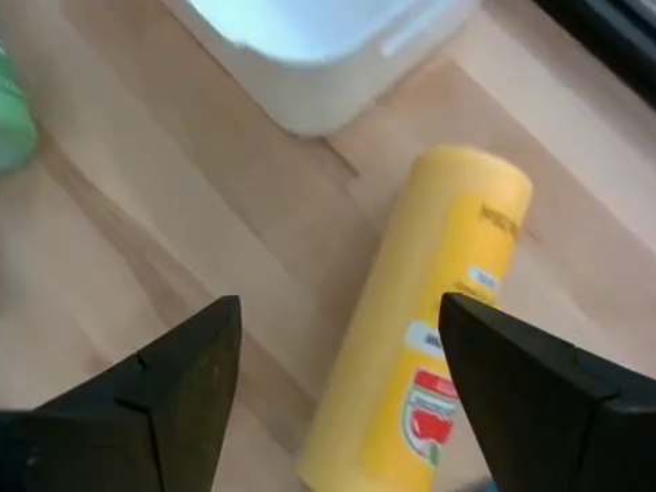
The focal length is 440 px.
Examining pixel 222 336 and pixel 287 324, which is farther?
pixel 287 324

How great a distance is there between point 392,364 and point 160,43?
0.643ft

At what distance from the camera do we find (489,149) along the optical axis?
21.8 centimetres

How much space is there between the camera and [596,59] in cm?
22.6

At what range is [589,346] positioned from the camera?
204 millimetres

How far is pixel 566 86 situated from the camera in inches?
8.82

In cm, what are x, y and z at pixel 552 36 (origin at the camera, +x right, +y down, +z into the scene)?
(11.4, -10.6, 22.8)

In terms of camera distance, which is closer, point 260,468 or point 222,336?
point 222,336

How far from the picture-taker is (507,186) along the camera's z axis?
0.559 feet

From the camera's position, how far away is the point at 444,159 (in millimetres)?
176

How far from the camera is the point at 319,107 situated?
191 millimetres

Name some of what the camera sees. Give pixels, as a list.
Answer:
- yellow tube (420,340)

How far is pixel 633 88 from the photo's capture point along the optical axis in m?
0.223

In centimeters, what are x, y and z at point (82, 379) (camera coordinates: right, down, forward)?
(-11.3, 6.2, 20.0)

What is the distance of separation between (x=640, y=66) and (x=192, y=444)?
25.5cm

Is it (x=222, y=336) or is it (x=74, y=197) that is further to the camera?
(x=74, y=197)

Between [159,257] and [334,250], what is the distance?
0.083 meters

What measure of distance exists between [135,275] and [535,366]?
0.184 meters
